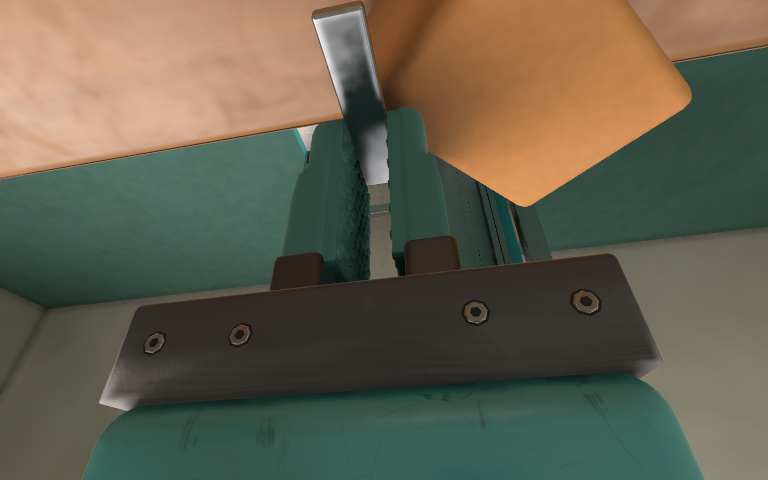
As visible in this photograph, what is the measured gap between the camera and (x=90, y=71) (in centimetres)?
18.0

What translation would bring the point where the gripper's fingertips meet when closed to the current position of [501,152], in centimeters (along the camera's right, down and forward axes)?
(4.6, -0.4, 0.8)

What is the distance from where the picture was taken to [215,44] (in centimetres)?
17.1

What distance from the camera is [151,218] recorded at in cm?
143.9

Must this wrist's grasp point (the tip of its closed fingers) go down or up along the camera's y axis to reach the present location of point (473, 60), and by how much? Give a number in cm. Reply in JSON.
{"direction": "up", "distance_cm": 2.4}

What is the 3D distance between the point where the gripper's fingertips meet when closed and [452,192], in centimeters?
71.5

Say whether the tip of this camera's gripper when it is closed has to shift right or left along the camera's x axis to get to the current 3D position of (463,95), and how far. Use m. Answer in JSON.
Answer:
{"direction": "right", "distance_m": 0.028}

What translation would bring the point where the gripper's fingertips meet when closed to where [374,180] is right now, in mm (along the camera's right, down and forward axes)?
(-1, 7, 5)

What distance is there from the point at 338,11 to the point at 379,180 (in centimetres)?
5.7

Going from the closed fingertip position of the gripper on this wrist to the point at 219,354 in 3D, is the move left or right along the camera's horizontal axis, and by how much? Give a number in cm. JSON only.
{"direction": "left", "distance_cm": 2.8}

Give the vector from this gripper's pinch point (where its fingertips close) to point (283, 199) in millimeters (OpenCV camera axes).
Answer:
(-372, -123, 1239)

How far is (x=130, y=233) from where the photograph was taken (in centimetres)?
151.4

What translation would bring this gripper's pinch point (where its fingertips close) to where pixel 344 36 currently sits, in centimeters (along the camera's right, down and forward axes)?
(-0.7, -2.3, -3.6)

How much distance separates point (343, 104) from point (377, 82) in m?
0.012

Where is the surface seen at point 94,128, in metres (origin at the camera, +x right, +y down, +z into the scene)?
(-0.163, -0.063, 0.207)

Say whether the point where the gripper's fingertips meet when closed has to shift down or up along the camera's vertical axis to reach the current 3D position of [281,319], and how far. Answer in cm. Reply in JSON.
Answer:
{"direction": "down", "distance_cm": 4.3}

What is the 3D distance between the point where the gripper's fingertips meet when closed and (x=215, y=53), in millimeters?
108

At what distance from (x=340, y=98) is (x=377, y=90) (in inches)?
0.43

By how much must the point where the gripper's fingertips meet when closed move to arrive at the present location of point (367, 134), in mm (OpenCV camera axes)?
(-3, -5, -12)

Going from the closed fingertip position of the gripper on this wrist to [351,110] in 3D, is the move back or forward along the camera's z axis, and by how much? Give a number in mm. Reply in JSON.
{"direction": "back", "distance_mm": 19}
